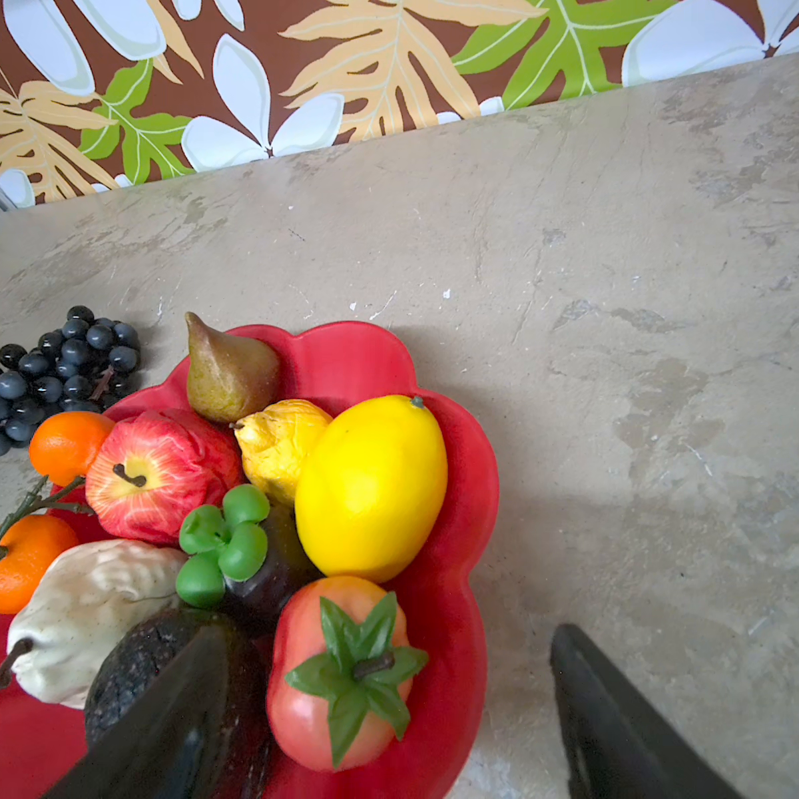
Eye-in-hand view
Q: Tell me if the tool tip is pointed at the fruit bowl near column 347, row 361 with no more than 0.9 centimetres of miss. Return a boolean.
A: False
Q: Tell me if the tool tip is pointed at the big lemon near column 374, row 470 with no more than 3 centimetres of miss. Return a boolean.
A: True
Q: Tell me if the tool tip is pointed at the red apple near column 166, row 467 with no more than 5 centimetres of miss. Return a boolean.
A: False
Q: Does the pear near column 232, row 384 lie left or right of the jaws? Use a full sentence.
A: To center on the pear near column 232, row 384, the arm must translate left.
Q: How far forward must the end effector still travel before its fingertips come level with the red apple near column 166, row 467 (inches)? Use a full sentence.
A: The forward offset of the red apple near column 166, row 467 from the gripper's fingertips along the tool axis is 4.6 inches.
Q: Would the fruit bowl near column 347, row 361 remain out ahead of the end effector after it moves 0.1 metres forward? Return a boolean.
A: True
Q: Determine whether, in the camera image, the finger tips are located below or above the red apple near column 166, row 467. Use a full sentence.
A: The finger tips appear below the red apple near column 166, row 467 in the camera image.
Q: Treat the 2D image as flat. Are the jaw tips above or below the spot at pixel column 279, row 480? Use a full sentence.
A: In the 2D image, the jaw tips are below the spot at pixel column 279, row 480.
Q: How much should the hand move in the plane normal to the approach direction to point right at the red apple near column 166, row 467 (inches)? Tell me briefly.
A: Go 4.0 inches to the left and 1.5 inches down.
